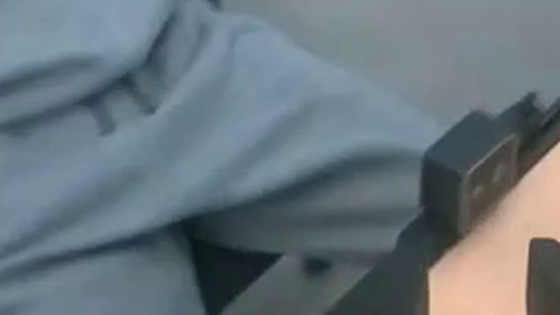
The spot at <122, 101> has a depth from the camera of 26.4 inches.
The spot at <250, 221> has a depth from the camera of 27.7 inches.
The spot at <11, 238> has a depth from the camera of 22.7 inches.
